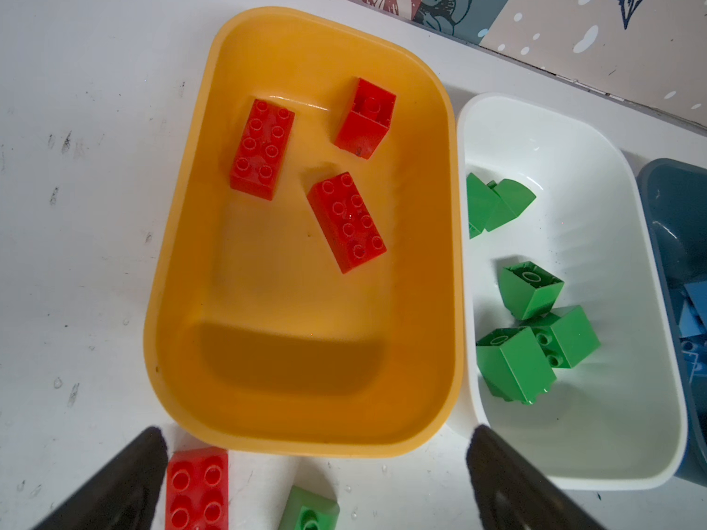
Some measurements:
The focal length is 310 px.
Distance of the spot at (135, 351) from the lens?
Roughly 17.9 centimetres from the viewpoint.
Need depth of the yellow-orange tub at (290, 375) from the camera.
Close to 20.7 centimetres.
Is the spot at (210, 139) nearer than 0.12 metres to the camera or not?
no
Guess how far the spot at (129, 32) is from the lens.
About 22.5 centimetres from the camera.
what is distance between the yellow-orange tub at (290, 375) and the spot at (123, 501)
Estimated: 13.9 centimetres.
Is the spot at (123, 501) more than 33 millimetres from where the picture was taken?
yes
